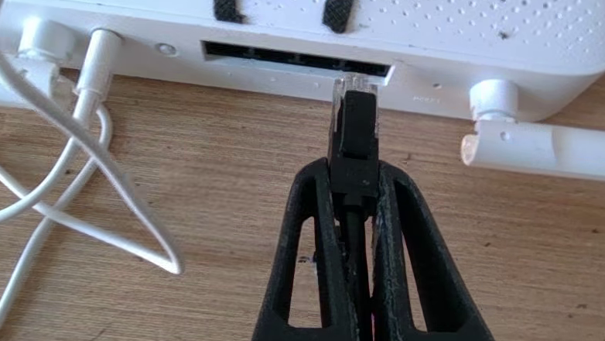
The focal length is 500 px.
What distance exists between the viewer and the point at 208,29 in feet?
0.470

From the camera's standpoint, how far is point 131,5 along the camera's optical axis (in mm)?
143

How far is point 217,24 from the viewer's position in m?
0.142

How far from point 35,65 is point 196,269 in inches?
2.93

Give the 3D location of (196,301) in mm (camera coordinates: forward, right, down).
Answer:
(150, -32, 39)

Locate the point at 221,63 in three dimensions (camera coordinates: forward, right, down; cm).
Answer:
(15.9, -2.5, -3.3)

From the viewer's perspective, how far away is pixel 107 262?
15.3cm

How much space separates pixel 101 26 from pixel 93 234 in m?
0.061

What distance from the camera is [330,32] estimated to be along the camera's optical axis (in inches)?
5.60

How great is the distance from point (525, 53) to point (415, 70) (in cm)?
3.0

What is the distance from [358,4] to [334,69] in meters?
0.021

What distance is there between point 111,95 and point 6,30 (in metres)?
0.035

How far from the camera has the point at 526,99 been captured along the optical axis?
0.505 ft

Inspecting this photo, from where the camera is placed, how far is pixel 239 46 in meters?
0.157

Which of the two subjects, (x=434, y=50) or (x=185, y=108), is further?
(x=185, y=108)

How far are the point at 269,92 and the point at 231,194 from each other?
1.45 inches

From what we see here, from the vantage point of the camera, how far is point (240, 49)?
15.7cm

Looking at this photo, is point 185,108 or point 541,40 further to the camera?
point 185,108

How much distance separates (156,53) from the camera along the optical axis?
159 mm

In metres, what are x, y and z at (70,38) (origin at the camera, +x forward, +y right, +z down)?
(0.153, -0.069, -0.039)
